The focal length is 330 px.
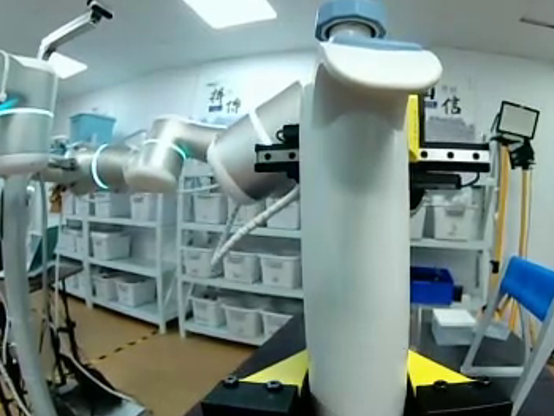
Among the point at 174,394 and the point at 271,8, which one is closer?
the point at 174,394

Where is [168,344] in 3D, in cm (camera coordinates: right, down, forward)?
(-93.8, 106.6, 248.0)

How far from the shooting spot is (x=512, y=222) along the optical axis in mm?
2128

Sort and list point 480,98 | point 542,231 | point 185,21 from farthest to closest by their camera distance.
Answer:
point 185,21 > point 480,98 > point 542,231

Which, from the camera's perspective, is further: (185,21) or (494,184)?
(185,21)

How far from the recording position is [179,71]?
11.236 ft

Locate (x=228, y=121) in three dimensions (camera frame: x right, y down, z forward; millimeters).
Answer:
(-489, -831, 3143)

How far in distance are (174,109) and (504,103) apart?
3072 millimetres

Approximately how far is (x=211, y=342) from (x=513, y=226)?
103.02 inches

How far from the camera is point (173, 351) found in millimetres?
2333

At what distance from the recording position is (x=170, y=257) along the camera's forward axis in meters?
3.083

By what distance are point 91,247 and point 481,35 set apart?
4213 millimetres

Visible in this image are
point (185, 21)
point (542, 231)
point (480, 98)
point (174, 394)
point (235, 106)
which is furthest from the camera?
point (235, 106)

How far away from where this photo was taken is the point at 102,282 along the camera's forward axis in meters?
3.105

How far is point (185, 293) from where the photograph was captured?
2.845 meters

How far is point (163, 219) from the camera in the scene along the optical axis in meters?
2.924

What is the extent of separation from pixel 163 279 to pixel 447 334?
9.161 ft

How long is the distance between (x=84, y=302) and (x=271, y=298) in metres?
2.344

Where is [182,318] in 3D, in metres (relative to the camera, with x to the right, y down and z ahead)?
(-0.845, 0.914, 2.689)

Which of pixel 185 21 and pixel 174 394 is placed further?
pixel 185 21

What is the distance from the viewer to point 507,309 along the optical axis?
1.901m

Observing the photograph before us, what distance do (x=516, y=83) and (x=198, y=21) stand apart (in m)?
2.780

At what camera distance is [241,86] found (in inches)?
122.81
